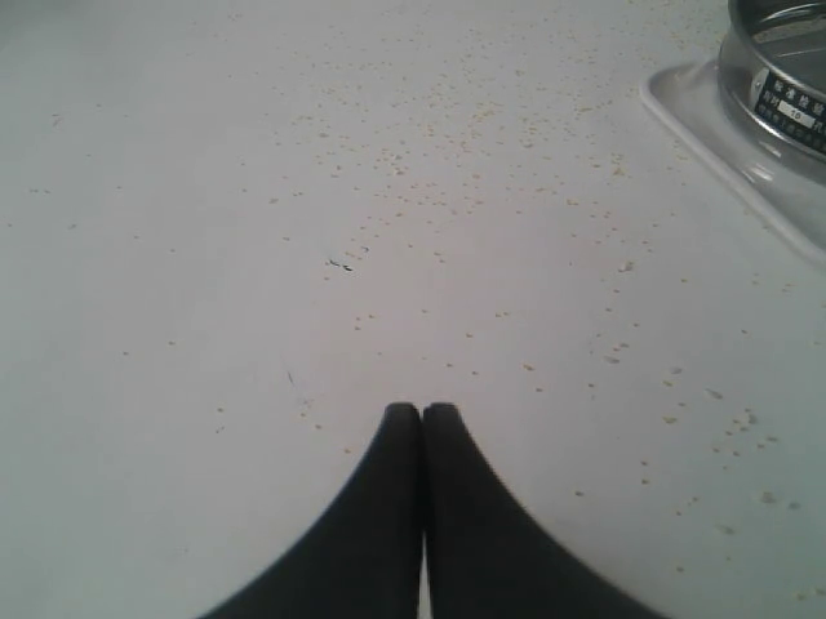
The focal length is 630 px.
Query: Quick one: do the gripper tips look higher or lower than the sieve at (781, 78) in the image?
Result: Lower.
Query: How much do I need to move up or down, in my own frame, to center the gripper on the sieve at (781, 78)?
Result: Up: 55 millimetres.
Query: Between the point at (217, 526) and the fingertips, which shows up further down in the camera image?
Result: The point at (217, 526).
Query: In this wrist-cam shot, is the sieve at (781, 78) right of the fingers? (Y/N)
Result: Y.
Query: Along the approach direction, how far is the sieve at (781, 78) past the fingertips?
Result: 232 millimetres.
